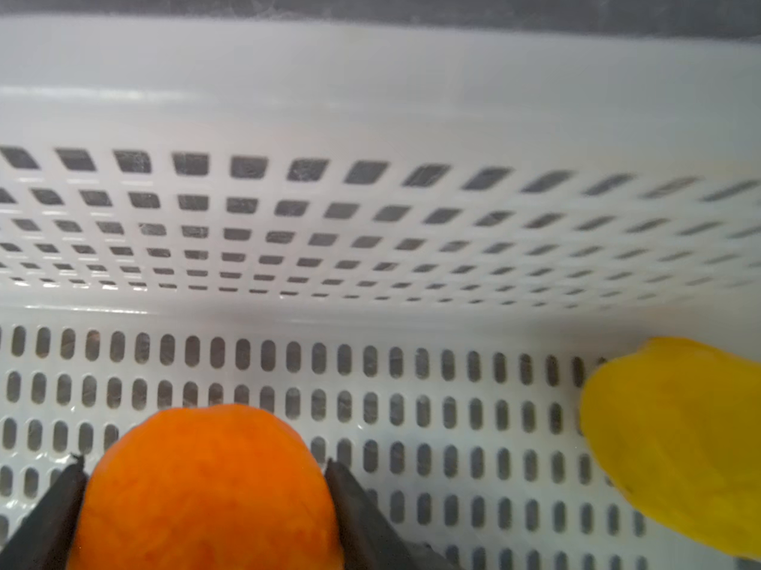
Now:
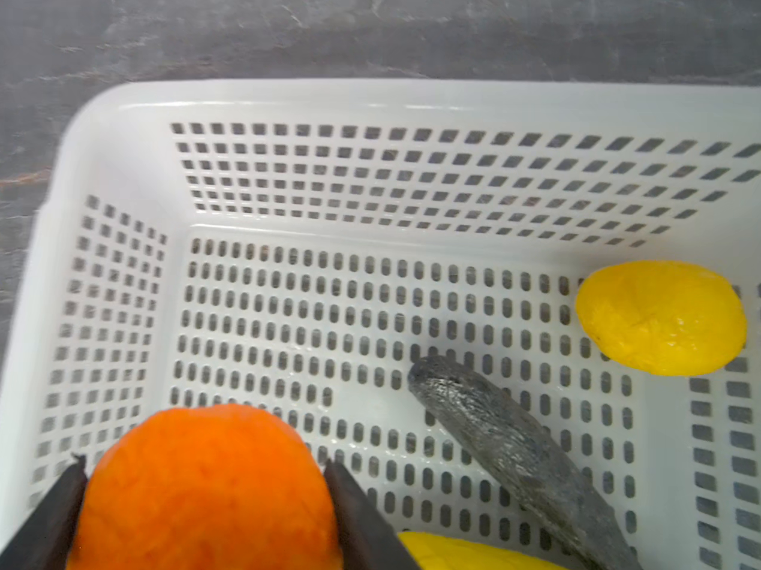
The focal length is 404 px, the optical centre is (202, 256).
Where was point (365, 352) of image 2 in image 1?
hidden
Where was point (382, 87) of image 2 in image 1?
[258, 45]
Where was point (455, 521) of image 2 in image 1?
out of view
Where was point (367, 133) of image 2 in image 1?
[233, 165]
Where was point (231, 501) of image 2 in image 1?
moved
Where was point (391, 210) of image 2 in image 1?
[297, 281]
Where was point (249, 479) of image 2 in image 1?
moved
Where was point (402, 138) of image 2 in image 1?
[317, 179]
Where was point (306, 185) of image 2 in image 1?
[132, 251]
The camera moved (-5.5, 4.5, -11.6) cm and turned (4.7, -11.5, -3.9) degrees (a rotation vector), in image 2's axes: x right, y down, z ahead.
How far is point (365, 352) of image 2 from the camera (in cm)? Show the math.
Match in image 1: hidden, so can't triangulate
Depth by eye ≈ 25.4 cm
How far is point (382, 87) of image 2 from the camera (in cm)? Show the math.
Match in image 1: (258, 45)
Lens distortion: small, but non-square pixels can throw off triangulation
Depth by eye ≈ 17.2 cm
